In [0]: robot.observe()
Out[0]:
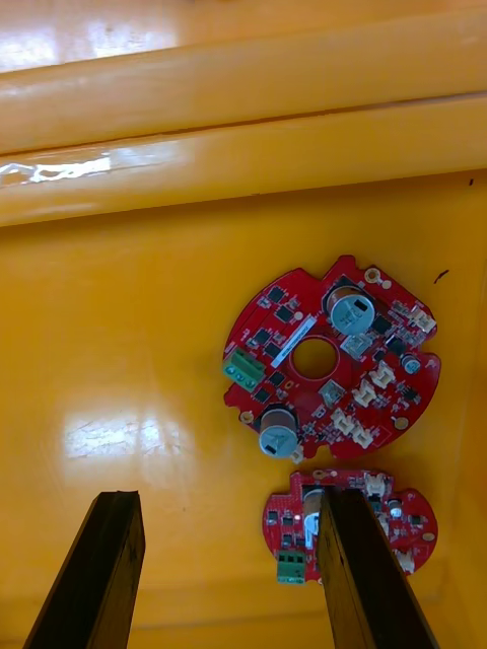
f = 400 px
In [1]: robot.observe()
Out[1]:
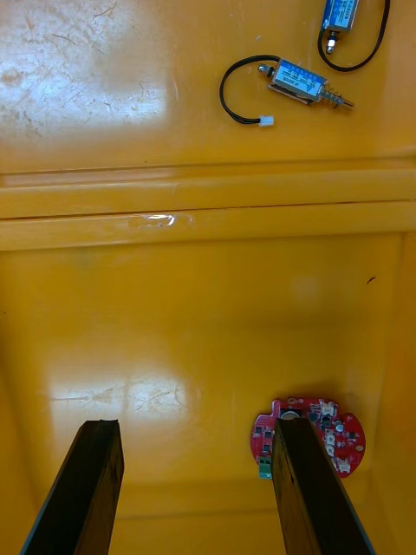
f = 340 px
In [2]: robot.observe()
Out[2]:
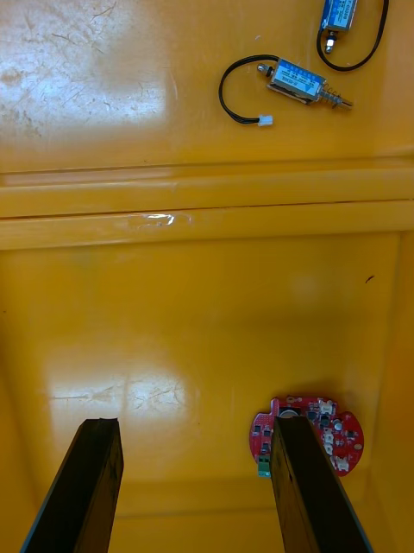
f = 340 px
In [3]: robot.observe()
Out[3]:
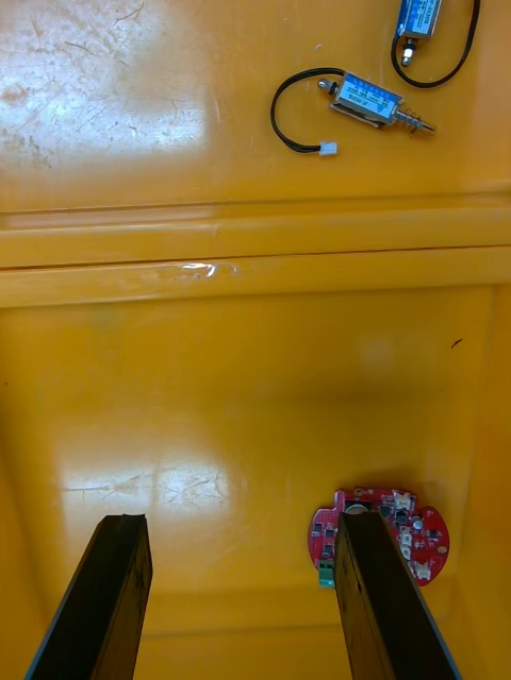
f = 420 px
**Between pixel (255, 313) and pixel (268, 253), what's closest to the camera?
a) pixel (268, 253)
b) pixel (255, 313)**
a)

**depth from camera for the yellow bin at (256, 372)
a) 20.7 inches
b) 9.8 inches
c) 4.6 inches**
b)

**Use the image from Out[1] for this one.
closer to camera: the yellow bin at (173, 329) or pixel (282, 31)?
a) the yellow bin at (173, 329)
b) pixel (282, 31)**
b)

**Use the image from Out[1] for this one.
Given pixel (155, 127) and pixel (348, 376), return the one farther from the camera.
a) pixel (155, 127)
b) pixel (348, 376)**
b)

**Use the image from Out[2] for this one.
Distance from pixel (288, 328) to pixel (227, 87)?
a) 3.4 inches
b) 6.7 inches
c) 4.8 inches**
b)

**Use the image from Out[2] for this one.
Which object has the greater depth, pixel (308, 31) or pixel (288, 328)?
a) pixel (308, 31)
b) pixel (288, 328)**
b)

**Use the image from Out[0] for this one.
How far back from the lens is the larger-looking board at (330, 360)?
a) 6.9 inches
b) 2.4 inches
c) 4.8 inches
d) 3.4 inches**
a)

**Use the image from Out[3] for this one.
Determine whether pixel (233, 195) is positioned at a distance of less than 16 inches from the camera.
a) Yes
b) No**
a)

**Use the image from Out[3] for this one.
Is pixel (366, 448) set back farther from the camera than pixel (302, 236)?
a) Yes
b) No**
a)

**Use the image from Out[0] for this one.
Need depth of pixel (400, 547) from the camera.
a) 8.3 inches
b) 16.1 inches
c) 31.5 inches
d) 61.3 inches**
a)

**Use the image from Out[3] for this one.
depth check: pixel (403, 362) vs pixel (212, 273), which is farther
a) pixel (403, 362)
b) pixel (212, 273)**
a)

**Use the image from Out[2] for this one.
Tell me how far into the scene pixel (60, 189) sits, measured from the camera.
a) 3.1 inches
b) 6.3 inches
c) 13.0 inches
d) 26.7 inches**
b)

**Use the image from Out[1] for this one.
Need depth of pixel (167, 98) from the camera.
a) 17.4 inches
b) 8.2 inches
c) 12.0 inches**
b)

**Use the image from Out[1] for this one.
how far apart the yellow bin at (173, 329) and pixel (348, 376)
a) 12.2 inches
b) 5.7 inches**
b)

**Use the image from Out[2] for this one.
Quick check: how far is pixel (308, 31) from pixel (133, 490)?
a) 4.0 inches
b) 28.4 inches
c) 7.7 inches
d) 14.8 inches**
d)

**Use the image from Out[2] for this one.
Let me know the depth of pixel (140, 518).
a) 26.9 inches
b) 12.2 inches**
b)

